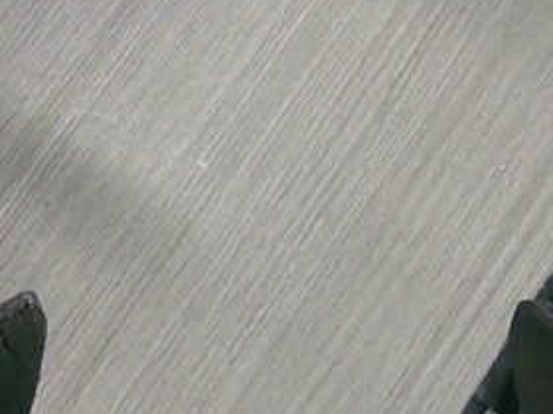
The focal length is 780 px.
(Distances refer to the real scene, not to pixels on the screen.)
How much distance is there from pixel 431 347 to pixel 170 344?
0.123 metres

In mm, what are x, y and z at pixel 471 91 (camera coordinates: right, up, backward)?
(88, 52, -348)

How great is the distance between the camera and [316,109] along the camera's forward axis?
0.322m

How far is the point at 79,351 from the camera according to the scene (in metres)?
0.298

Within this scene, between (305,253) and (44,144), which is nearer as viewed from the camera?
(44,144)

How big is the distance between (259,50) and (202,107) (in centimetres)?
3.3

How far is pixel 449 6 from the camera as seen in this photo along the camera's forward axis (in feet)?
1.112

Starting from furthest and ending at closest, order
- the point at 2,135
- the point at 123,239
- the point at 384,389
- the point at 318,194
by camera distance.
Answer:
the point at 384,389 → the point at 318,194 → the point at 123,239 → the point at 2,135

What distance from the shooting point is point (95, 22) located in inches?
11.28

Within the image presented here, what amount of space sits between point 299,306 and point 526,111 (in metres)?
0.142

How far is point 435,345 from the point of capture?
14.07 inches

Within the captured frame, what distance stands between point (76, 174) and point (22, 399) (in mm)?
163

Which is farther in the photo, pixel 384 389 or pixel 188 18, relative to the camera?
pixel 384 389

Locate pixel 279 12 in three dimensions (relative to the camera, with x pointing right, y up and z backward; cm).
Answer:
(0.1, 7.8, -31.1)

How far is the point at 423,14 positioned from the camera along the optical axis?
0.335 meters

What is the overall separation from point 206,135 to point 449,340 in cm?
15.1

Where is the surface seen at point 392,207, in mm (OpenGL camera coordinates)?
(51, 0, -340)

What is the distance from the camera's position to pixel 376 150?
1.096 feet

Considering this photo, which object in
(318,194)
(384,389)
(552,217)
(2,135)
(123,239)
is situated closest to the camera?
(2,135)

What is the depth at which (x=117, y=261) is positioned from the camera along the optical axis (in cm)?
30.0

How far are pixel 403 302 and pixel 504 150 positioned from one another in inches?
3.36

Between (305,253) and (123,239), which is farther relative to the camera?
(305,253)

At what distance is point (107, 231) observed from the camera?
11.70 inches
